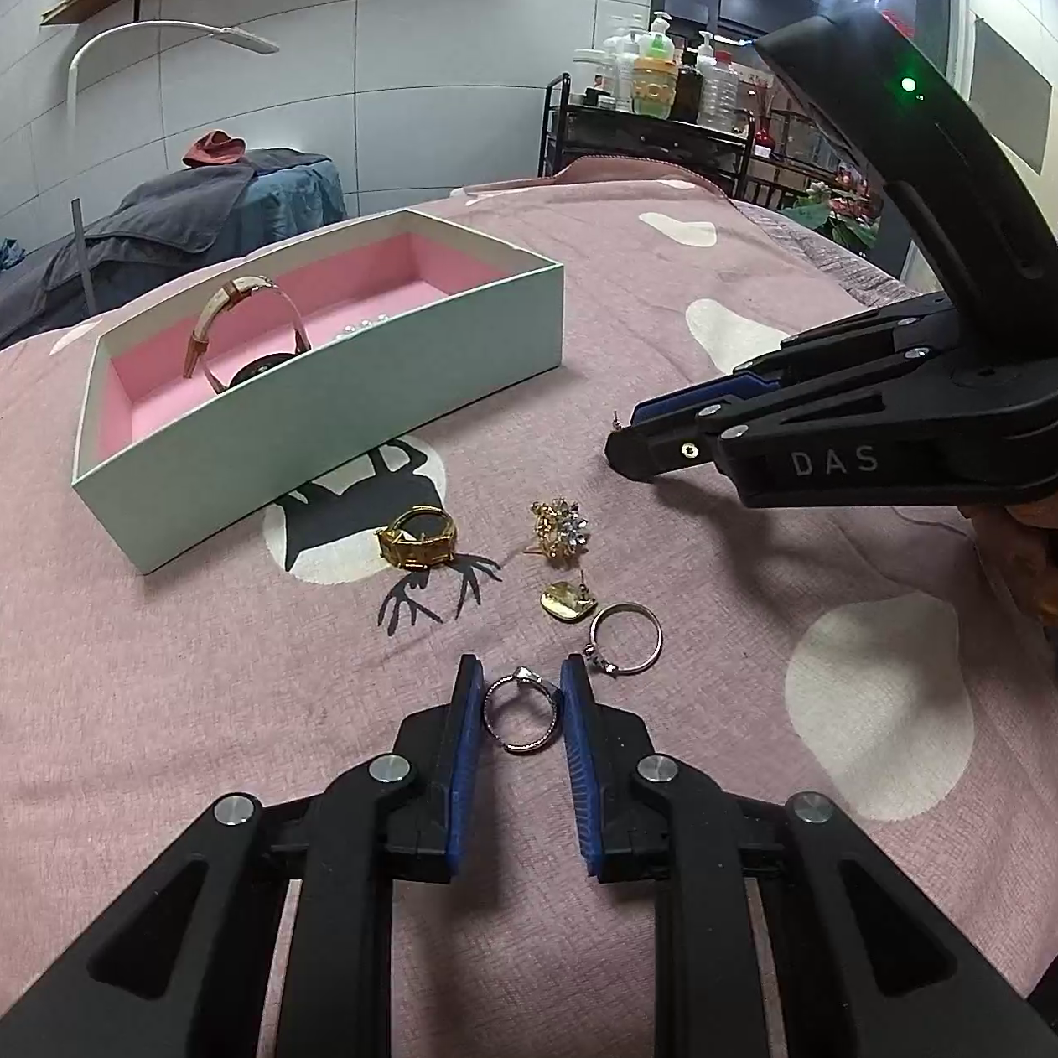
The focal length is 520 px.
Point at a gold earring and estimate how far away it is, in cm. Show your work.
Position in the image: (567, 600)
Edge pixels: (540, 602), (597, 602)
Size in pixels = 597 - 540 = 57 px
Real size ≈ 1.5 cm
Distance = focal length · real size / size in pixels = 520 · 1.5 / 57 = 13.7 cm
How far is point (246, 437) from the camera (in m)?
0.15
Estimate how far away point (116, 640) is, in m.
0.13
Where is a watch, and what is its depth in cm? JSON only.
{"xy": [242, 330], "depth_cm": 24.7}
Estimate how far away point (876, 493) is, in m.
0.08
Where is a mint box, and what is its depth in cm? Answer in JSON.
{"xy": [351, 433], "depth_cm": 17.7}
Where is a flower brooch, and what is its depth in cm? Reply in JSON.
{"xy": [562, 528], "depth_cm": 14.9}
